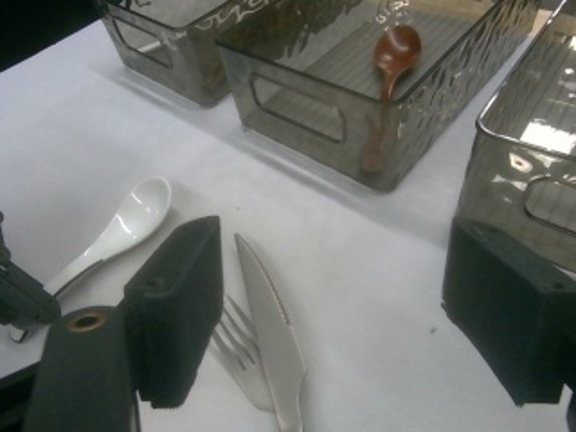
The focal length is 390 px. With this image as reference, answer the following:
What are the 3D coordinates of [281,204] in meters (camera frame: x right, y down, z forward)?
(-0.004, -0.008, 0.280)

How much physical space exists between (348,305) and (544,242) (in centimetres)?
11.3

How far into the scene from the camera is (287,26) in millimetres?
330

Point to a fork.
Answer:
(233,346)

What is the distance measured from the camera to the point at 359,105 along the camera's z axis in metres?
0.224

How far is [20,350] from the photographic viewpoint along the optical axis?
0.788 ft

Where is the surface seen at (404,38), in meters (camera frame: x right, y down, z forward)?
(0.103, -0.158, 0.344)

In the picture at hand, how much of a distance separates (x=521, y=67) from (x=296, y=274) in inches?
7.15

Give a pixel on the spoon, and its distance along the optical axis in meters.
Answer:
(125, 220), 0.282 meters

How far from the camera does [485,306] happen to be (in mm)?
81

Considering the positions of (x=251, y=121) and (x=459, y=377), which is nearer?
(x=459, y=377)

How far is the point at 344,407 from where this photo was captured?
7.58 inches

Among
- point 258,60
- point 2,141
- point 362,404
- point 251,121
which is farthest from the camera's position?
point 2,141

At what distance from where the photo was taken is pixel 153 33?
330 millimetres

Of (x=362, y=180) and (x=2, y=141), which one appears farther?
(x=2, y=141)

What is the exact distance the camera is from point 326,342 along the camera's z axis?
21.4 centimetres

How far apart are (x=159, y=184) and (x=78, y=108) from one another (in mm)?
187

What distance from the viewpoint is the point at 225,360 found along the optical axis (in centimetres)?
21.6

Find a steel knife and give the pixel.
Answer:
[272, 315]

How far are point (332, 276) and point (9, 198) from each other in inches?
10.87
